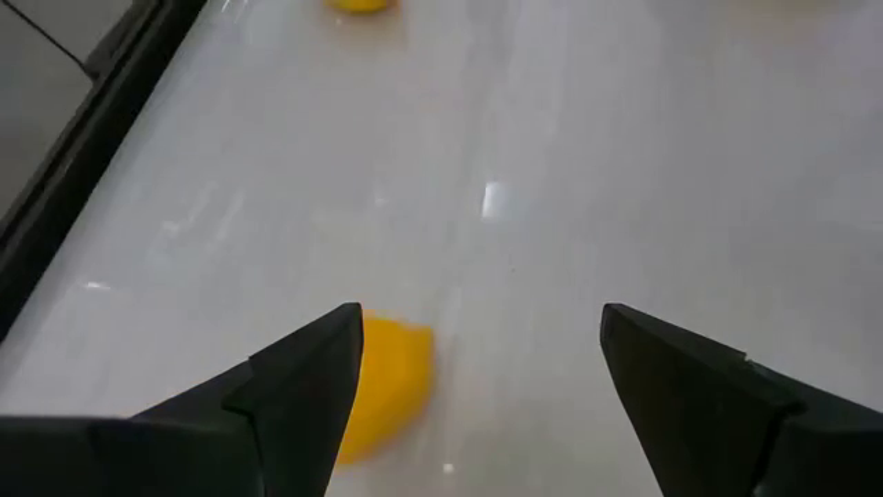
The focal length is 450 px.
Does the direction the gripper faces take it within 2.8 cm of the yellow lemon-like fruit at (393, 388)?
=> No
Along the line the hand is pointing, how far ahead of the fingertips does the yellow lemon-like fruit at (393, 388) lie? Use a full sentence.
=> Depth-wise, along the approach, the yellow lemon-like fruit at (393, 388) lies in front of the fingers by 45 mm.
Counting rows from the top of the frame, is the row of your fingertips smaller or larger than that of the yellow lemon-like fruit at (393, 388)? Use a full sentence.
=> The row number is smaller for the fingertips.
